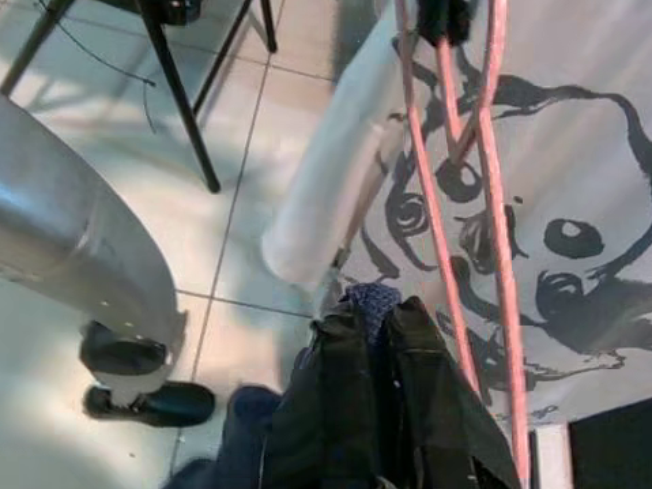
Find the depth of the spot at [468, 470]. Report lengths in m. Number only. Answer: 0.066
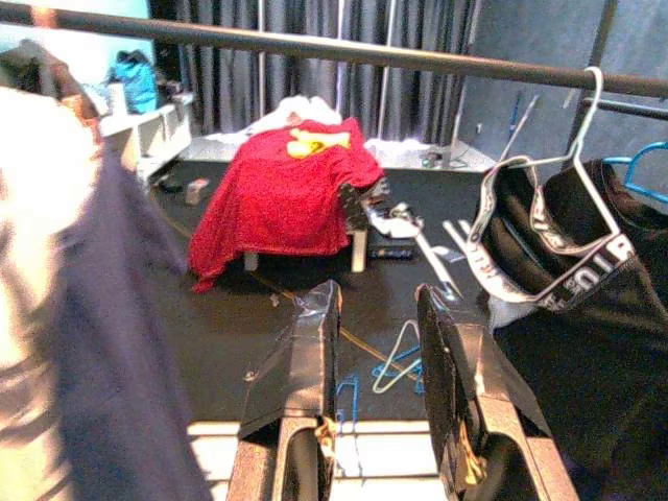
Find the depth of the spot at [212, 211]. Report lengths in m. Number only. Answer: 1.413
